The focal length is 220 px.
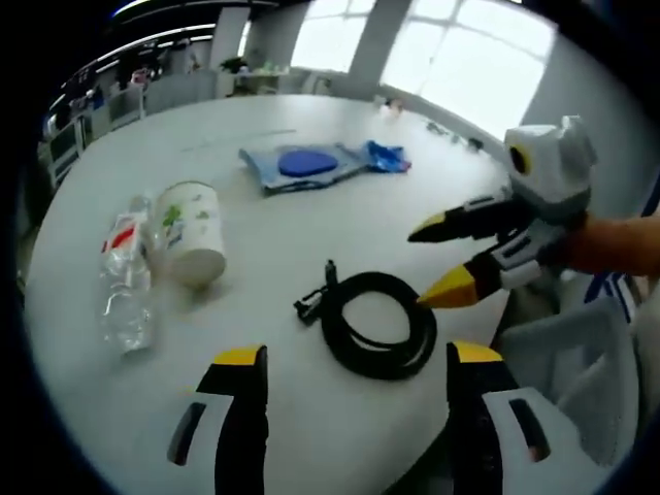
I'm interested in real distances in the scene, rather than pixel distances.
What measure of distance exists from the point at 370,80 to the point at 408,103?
67.9 cm

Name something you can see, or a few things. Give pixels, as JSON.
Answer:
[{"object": "black cable", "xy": [377, 323]}]

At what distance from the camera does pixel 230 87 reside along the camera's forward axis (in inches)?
136.17

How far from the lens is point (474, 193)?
530 millimetres

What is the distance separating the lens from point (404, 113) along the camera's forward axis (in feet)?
4.24

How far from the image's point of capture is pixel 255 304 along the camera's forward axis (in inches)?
6.81

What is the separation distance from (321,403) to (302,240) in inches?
6.50

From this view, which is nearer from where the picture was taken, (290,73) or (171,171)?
(171,171)

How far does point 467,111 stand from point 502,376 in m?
2.51

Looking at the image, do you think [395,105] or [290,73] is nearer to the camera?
[395,105]

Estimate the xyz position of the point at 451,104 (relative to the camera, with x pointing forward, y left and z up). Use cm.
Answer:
(177.3, -107.9, 161.5)

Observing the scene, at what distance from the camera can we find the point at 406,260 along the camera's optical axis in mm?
262

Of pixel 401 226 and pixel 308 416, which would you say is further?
pixel 401 226

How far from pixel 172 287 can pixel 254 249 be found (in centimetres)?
9.6

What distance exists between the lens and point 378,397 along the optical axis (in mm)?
147

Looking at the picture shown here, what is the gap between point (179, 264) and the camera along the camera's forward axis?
0.13 meters

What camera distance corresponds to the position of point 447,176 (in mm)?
535

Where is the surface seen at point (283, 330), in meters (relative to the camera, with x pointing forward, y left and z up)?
(0.166, 0.056, -0.062)
